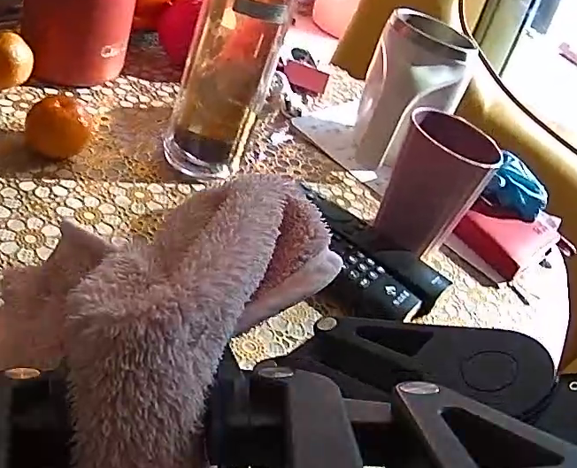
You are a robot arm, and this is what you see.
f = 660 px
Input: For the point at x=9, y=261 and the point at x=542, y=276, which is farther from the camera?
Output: the point at x=542, y=276
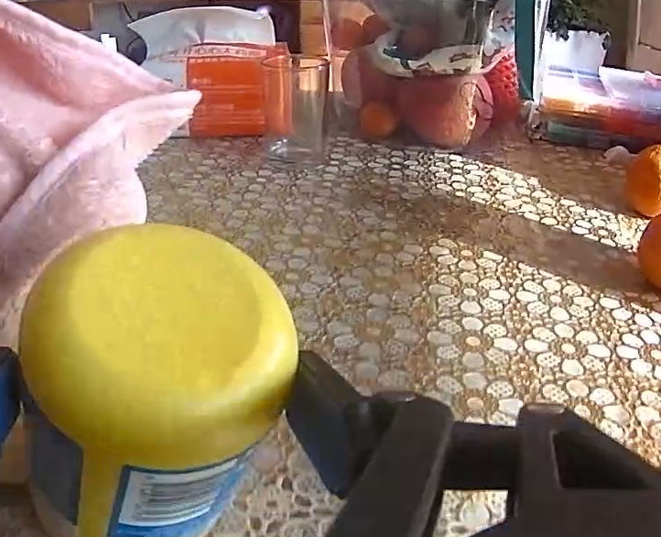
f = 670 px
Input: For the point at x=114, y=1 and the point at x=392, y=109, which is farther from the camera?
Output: the point at x=114, y=1
